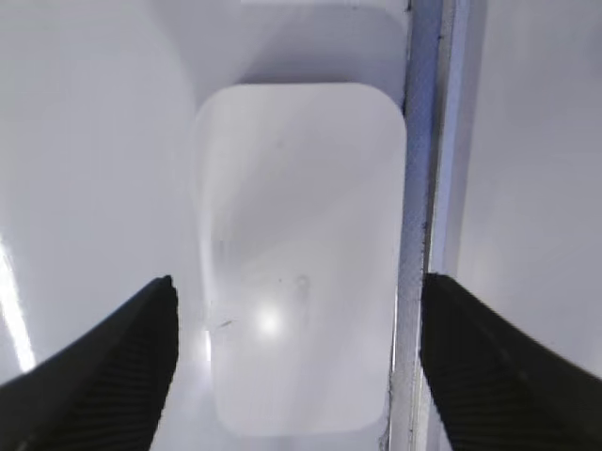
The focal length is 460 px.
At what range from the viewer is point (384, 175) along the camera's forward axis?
145mm

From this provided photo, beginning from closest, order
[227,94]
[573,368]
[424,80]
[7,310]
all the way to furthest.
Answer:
[573,368], [227,94], [424,80], [7,310]

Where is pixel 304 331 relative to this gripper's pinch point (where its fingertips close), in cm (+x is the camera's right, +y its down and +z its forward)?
(0.2, 1.9, 4.7)

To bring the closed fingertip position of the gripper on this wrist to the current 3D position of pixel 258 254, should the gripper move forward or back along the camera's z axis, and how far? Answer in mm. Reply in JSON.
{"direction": "forward", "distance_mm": 34}

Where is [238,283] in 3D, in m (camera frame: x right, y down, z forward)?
(-0.022, 0.026, 0.160)

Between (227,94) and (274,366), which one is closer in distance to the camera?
(227,94)

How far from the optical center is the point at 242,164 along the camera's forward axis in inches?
5.58

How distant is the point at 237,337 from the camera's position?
168mm

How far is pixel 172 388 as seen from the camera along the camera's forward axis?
0.211 meters

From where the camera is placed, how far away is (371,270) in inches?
6.29

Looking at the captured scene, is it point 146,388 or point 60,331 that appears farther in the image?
point 60,331

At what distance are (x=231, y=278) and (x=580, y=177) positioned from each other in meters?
0.139

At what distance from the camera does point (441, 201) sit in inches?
7.10

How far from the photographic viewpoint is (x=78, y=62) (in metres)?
0.152

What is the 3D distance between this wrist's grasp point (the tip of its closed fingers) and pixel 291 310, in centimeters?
4.4

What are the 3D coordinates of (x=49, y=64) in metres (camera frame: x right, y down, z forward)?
(-0.083, -0.047, 0.152)

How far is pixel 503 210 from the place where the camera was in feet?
0.605

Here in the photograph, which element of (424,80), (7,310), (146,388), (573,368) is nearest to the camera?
(573,368)

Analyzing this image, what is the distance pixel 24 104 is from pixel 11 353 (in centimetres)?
11.0

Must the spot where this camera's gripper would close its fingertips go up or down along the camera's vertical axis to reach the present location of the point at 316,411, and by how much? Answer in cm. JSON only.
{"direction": "down", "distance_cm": 5.4}

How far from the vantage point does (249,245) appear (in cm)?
15.4

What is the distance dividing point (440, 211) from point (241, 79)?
0.091 metres

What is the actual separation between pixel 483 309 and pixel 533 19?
10.9 centimetres

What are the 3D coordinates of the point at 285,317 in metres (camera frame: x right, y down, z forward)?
(-0.006, 0.039, 0.165)

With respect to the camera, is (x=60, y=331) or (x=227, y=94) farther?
(x=60, y=331)

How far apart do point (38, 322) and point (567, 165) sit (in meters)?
0.221

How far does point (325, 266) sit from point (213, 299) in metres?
0.041
